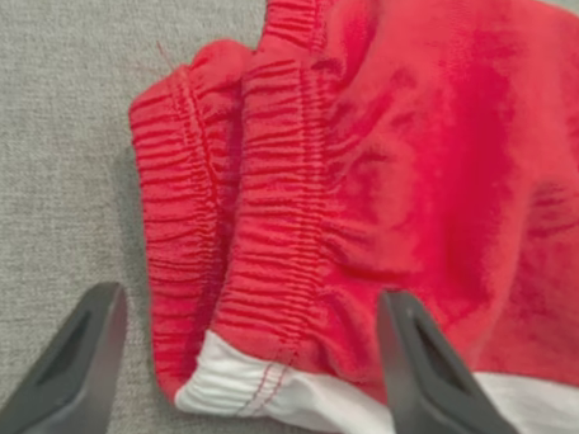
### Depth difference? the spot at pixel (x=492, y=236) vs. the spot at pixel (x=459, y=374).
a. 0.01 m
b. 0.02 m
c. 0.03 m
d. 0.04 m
d.

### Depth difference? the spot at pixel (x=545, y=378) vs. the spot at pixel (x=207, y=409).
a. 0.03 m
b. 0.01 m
a.

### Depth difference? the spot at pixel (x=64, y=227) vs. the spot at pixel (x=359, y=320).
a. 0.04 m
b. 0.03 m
b.

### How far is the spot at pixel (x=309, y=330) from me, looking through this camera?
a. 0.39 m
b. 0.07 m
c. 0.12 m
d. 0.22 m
c.

